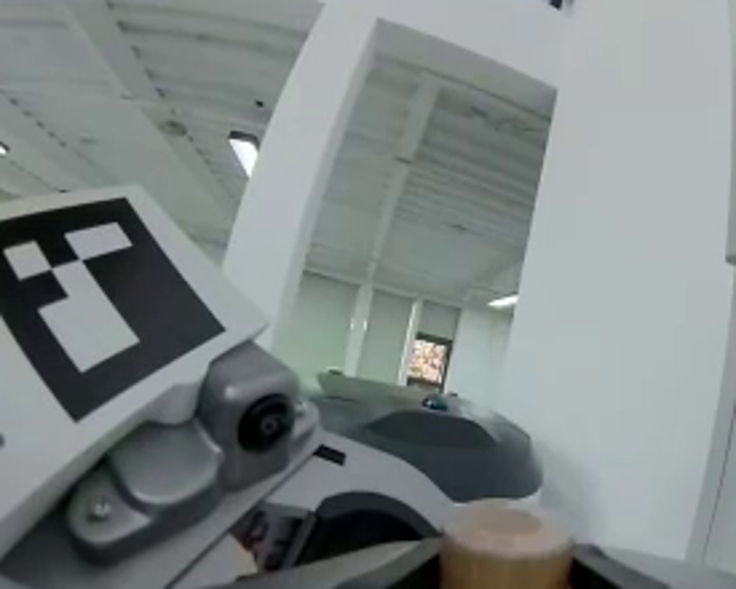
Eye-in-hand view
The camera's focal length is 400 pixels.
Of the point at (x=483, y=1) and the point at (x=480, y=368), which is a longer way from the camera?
The point at (x=480, y=368).

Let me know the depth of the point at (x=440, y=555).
0.09 m.

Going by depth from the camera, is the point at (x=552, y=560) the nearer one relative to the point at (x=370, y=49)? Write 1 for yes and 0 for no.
1

